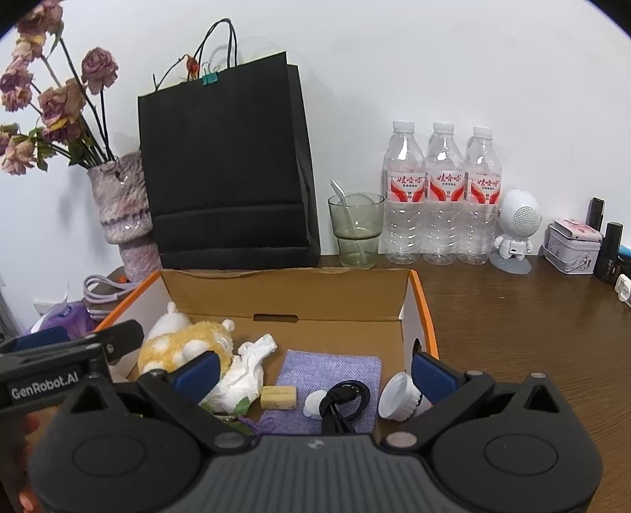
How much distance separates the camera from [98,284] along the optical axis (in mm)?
495

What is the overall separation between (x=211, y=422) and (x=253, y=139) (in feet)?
1.159

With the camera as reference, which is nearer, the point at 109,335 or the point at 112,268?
the point at 109,335

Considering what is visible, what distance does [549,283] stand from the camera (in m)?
0.371

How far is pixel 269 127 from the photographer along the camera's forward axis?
1.056ft

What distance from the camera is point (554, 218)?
0.416m

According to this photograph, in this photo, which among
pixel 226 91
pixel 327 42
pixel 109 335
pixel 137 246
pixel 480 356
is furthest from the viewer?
pixel 137 246

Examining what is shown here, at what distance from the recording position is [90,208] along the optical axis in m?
0.546

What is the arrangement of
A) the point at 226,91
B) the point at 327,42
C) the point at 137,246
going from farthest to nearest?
the point at 137,246 > the point at 327,42 > the point at 226,91

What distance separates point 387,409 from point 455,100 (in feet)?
1.449

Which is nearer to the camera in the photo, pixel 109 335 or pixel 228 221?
pixel 109 335

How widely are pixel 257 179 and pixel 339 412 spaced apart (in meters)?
0.293

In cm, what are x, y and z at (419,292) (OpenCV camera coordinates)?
(9.6, 0.7, 26.3)

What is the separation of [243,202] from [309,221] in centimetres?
9.5

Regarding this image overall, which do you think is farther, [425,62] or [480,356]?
[425,62]

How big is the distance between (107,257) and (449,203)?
30.33 inches

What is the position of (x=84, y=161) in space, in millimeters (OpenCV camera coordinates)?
(-407, -215, 359)

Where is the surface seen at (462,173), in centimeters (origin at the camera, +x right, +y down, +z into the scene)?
(21.6, -16.4, 37.4)

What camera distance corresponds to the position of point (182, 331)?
253mm

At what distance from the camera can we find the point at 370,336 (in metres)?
0.321

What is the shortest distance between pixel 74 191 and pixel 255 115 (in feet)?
1.886

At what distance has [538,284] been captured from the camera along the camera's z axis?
37.5cm

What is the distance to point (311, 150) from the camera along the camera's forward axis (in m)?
0.437
